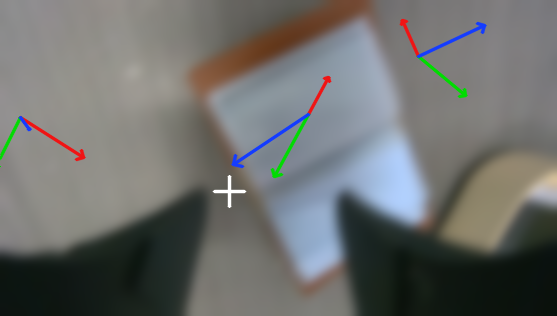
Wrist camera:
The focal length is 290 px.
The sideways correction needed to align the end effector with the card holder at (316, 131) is three centimetres right.
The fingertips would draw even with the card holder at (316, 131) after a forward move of three centimetres.
